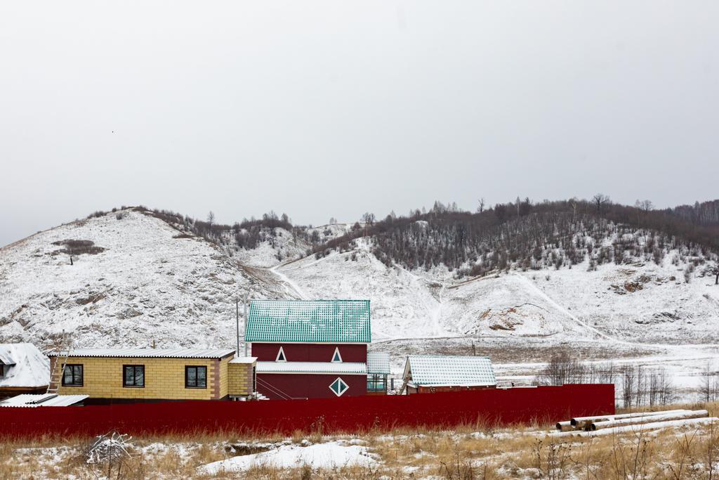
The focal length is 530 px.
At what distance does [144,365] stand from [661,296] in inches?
2907

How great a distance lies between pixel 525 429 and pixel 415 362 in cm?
1356

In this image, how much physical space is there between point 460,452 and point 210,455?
854cm

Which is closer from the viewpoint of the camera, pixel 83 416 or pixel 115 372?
pixel 83 416

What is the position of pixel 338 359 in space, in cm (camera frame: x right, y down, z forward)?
(-152, 879, 3900)

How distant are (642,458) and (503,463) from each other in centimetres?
330

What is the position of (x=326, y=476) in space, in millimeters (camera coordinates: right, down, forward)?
(-811, 5757, 12891)

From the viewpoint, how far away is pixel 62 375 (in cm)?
3039

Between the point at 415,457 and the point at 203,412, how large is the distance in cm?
983

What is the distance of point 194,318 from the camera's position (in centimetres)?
6825

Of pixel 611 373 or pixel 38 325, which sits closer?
pixel 611 373

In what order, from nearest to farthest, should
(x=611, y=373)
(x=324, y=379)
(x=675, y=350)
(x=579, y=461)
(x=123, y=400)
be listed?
(x=579, y=461) < (x=123, y=400) < (x=324, y=379) < (x=611, y=373) < (x=675, y=350)

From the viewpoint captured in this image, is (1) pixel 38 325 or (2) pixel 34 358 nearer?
(2) pixel 34 358

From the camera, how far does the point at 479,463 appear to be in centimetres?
1418

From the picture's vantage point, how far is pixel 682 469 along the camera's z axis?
38.4ft

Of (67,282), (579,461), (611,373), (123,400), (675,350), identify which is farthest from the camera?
(67,282)

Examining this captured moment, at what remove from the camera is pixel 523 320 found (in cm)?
7412

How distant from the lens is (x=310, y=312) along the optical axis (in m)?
41.5

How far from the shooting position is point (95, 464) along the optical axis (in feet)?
56.2

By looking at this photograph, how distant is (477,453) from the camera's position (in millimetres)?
16250

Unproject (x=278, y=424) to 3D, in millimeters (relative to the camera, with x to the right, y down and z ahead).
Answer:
(-3298, 7510, 21547)

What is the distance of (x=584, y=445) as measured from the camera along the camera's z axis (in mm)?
15938

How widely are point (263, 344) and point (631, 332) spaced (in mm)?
53836
